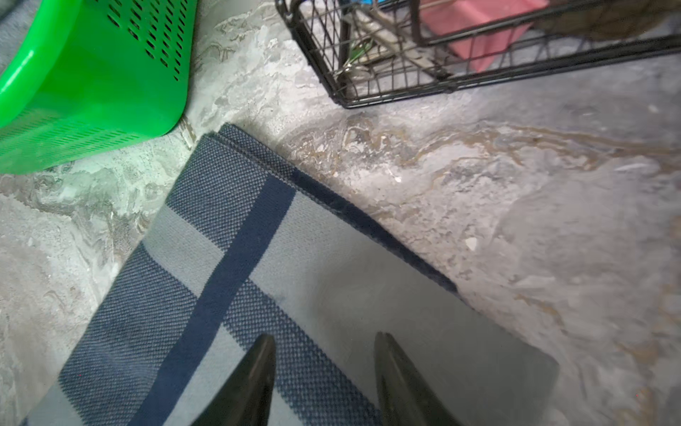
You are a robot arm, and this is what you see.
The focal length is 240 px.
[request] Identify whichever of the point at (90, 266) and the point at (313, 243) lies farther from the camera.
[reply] The point at (90, 266)
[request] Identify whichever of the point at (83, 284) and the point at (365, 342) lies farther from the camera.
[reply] The point at (83, 284)
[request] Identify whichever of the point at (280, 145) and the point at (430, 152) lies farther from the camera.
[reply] The point at (280, 145)
